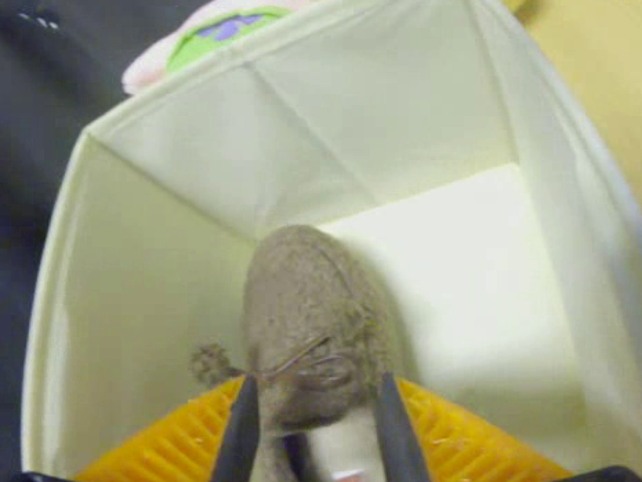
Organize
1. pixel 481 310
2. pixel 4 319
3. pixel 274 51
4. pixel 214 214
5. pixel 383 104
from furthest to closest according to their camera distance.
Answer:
pixel 4 319 → pixel 214 214 → pixel 481 310 → pixel 383 104 → pixel 274 51

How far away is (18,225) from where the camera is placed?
58.3cm

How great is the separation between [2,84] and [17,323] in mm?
418

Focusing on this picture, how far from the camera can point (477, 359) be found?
0.233 meters

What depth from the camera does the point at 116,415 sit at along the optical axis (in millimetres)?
180

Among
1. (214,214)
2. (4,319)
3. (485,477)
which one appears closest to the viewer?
(485,477)

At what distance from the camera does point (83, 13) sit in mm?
560

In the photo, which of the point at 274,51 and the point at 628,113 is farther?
the point at 628,113

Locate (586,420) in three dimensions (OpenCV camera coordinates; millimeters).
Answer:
(138, 112, 192)

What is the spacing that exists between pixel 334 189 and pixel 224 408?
180mm

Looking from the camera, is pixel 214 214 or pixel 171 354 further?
pixel 214 214

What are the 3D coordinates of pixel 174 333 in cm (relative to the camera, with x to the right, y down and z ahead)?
(-7.9, 5.8, 23.3)

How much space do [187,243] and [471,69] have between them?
192 millimetres

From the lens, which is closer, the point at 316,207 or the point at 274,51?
the point at 274,51

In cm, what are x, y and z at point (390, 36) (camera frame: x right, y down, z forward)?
(2.9, -9.7, 17.0)

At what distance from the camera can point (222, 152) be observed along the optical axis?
237mm

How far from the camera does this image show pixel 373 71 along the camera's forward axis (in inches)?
7.40

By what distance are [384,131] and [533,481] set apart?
0.197m

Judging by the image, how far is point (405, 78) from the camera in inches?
7.55

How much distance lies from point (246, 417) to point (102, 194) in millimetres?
158

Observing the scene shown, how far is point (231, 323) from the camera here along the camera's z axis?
0.898 ft

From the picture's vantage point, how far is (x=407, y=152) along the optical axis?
244mm

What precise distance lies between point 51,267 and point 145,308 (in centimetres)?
5.7
